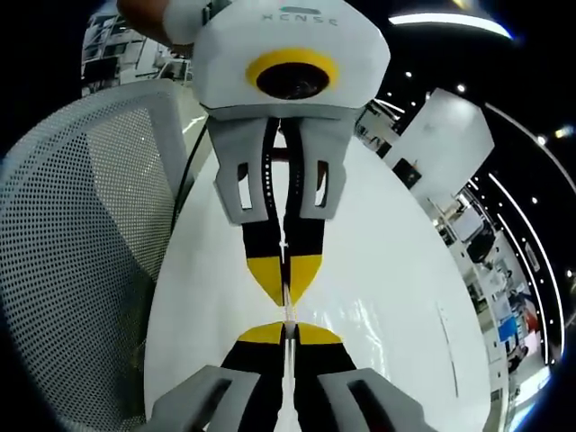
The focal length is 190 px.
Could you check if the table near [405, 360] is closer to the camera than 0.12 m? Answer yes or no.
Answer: no
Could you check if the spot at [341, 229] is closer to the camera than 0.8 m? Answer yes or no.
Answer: yes
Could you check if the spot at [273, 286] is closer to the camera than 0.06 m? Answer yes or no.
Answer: no
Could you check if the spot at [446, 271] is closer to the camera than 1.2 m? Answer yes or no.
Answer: yes
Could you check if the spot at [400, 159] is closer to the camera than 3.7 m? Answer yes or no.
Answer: yes
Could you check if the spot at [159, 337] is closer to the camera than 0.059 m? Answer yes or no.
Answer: no
